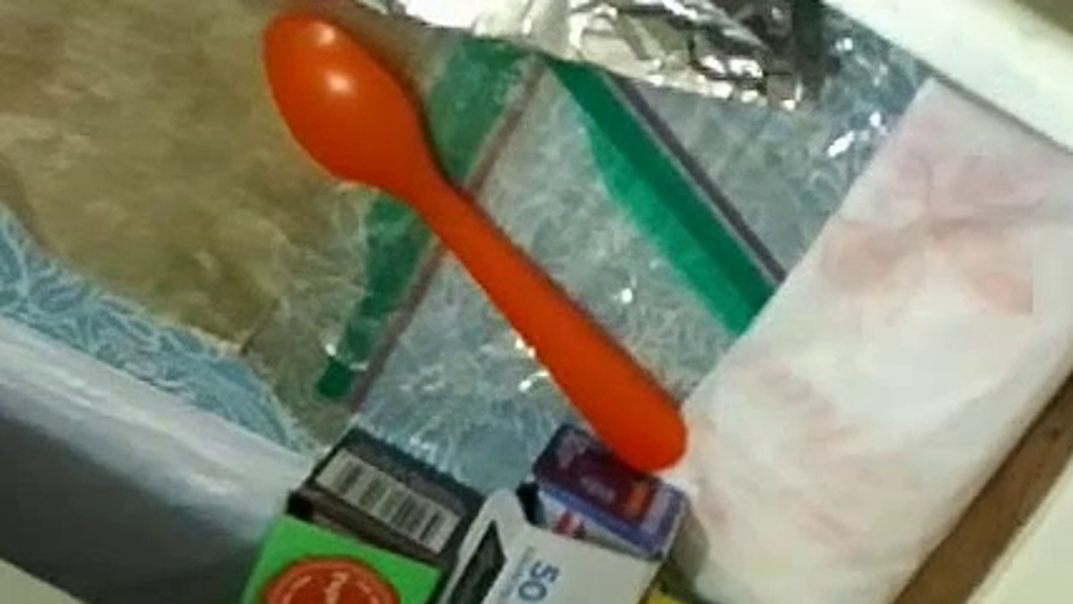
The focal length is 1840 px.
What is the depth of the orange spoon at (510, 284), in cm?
48.3
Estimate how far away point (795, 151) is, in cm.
47.8
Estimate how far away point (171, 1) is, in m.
0.48
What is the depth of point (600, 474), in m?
0.50
